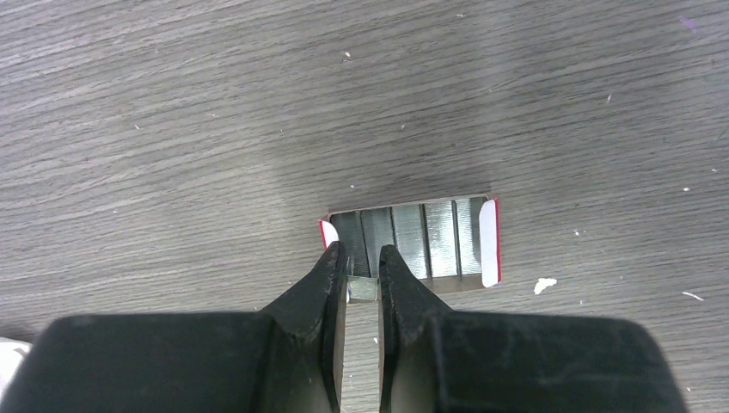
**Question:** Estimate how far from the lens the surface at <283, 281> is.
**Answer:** roughly 7.0in

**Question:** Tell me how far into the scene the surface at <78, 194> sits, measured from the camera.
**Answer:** roughly 6.7in

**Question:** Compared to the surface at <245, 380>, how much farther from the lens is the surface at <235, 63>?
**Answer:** roughly 4.6in

